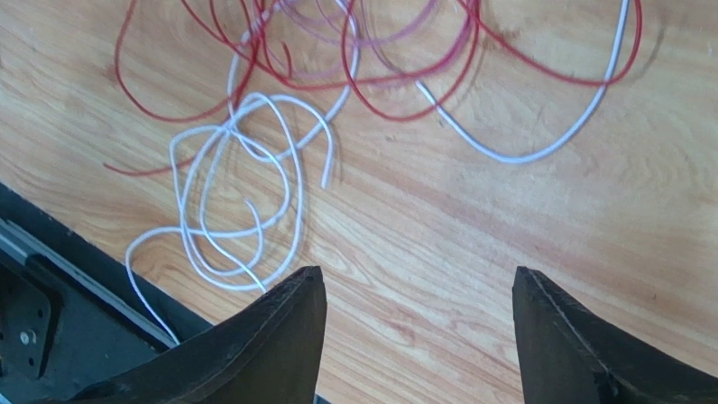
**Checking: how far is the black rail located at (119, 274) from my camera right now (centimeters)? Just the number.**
41

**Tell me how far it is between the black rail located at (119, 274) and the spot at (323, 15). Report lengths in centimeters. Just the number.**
23

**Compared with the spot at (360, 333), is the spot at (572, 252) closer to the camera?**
Yes.

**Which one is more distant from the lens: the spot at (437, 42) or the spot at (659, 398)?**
spot at (437, 42)

